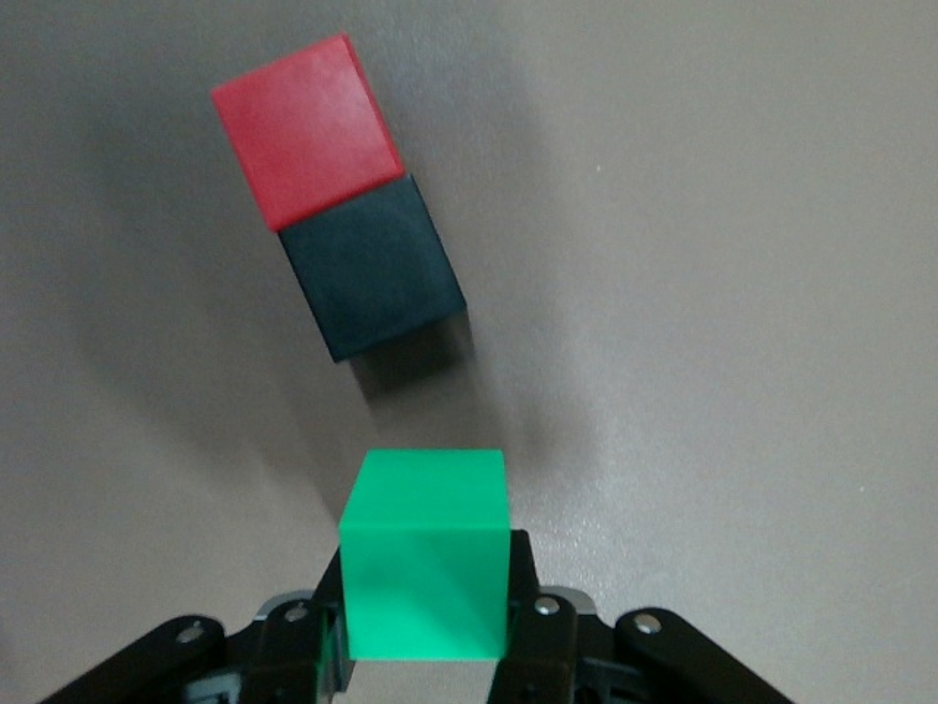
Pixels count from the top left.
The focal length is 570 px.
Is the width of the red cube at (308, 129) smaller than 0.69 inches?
Nope
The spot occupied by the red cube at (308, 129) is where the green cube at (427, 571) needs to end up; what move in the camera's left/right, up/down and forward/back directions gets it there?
1.0 inches to the left / 3.6 inches up / 0.3 inches forward
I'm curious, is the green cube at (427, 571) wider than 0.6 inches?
Yep
